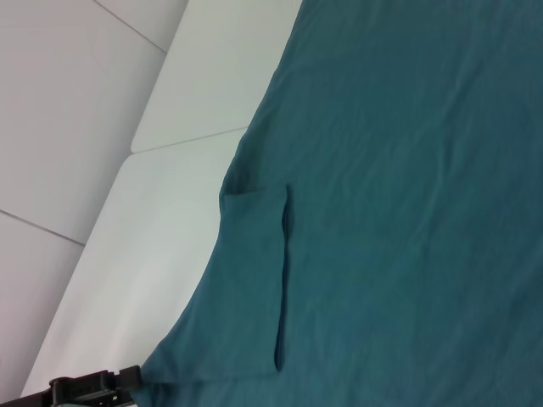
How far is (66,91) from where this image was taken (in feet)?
2.860

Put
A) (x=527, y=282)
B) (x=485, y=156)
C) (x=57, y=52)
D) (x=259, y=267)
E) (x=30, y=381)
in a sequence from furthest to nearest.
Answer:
(x=57, y=52)
(x=30, y=381)
(x=259, y=267)
(x=485, y=156)
(x=527, y=282)

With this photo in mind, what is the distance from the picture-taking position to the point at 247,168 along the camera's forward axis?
0.580 m

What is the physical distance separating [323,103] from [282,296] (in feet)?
0.697

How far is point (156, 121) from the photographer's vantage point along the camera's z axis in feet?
2.818

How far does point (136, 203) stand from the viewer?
0.771 metres

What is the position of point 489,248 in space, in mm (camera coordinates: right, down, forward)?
(139, 28, 339)

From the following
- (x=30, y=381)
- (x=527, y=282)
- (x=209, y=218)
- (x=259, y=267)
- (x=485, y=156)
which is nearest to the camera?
(x=527, y=282)

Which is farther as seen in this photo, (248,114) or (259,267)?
(248,114)

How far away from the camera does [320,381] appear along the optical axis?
39.0 cm

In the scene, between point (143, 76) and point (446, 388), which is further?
point (143, 76)

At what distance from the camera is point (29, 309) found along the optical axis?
2.623 feet

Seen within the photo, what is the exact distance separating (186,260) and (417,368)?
1.091 ft

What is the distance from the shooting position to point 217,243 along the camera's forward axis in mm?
550

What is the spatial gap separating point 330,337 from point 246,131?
0.976 feet

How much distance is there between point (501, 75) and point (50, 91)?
0.716 m

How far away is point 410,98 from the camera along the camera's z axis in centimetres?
45.4

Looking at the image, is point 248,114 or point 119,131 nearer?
point 248,114

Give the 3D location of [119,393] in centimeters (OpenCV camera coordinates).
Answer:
(-15.2, 18.2, 50.1)

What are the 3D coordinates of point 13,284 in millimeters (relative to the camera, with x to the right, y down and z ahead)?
(-396, 120, 782)

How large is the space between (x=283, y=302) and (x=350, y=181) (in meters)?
0.123

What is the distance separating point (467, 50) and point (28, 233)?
68.2cm

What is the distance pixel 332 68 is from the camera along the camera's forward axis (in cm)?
56.0
